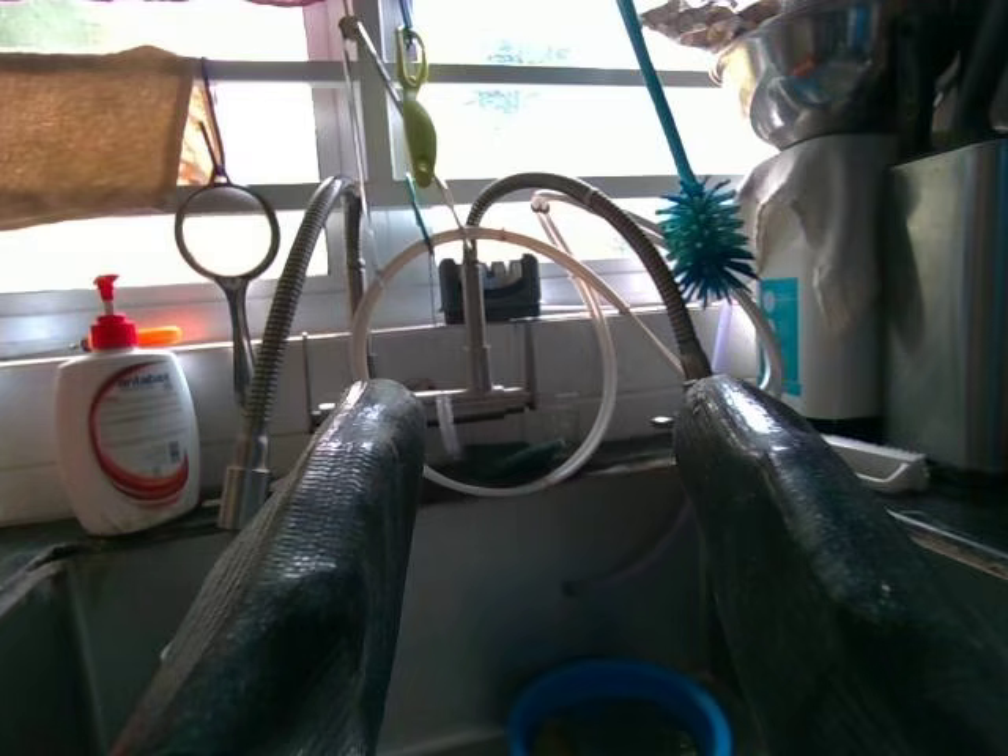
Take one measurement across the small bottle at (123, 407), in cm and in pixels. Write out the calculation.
Real span ~ 18.2 cm
Endpoints: (112, 276), (135, 529)
Apparent span = sqrt((135 - 112)**2 + (529 - 276)**2) = 254 px
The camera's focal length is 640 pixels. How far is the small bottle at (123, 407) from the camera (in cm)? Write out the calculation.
Depth = focal length * real span / apparent span = 640 * 18.2 / 254 = 45.9 cm
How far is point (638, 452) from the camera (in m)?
0.572
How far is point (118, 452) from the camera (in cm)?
44.4
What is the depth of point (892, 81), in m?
0.472
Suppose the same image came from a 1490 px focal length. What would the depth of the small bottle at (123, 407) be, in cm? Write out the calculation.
Depth = focal length * real span / apparent span = 1490 * 18.2 / 254 = 106.8 cm
